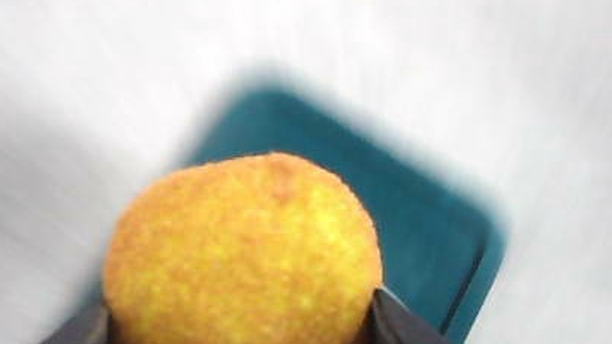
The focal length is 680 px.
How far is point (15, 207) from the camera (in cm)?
34.0
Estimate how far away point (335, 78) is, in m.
0.383
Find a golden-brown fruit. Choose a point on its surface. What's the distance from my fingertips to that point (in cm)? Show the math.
Where the fingertips would meet: at (248, 313), depth ≈ 12.3 cm
Golden-brown fruit: at (243, 262), depth ≈ 10.6 cm
Forward = object depth - fingertip depth = 10.6 - 12.3 = -1.7 cm
Right of the fingertips ≈ -0.1 cm
Down from the fingertips ≈ -1.2 cm
Distance = √(forward² + right² + down²) = √((-1.7)² + (-0.1)² + (-1.2)²) = 2.1 cm
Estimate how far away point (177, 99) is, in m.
0.370
